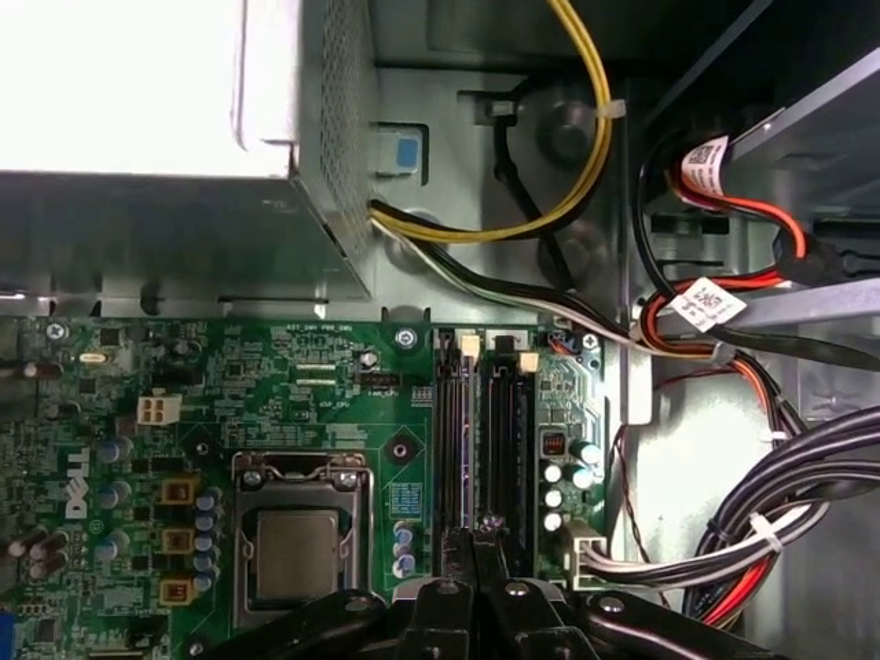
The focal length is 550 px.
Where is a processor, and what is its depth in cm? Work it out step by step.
Location: (296, 552)
Endpoints: (255, 556), (338, 556)
Apparent size = 338 - 255 = 83 px
Actual size ≈ 3.1 cm
Depth = focal length · actual size / apparent size = 550 · 3.1 / 83 = 20.5 cm
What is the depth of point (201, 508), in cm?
19.9
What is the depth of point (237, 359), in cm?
21.1
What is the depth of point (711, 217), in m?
0.227
